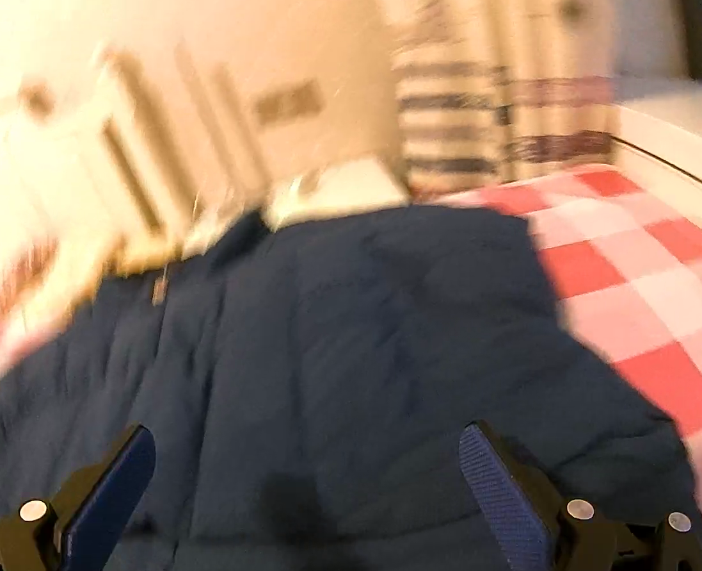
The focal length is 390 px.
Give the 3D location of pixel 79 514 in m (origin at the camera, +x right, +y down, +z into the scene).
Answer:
(-0.056, 0.047, 0.057)

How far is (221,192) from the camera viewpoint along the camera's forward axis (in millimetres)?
1036

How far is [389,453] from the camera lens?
13.7cm

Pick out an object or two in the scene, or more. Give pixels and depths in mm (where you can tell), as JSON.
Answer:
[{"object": "white headboard", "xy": [6, 198], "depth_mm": 873}, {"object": "large navy quilted jacket", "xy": [339, 359], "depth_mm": 188}, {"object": "red-and-white checked sheet", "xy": [691, 307]}, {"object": "white bedside table", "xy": [344, 186], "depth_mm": 880}]

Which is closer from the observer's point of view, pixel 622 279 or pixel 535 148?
pixel 622 279

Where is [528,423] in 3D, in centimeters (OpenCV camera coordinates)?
(6.8, 5.0, 13.0)

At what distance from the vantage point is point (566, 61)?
0.959ft

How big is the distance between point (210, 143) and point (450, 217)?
0.905m

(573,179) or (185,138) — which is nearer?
(573,179)

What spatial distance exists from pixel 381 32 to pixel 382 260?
89.1cm

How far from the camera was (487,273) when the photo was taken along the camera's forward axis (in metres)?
0.190

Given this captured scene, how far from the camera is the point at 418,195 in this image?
2.586 ft

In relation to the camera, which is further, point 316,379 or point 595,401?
point 316,379

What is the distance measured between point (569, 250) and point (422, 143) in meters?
0.539

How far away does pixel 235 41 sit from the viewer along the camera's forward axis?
83.3 cm

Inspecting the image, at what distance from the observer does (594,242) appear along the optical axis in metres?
0.254

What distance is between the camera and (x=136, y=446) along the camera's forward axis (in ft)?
0.292

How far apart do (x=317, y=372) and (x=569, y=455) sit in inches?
4.69
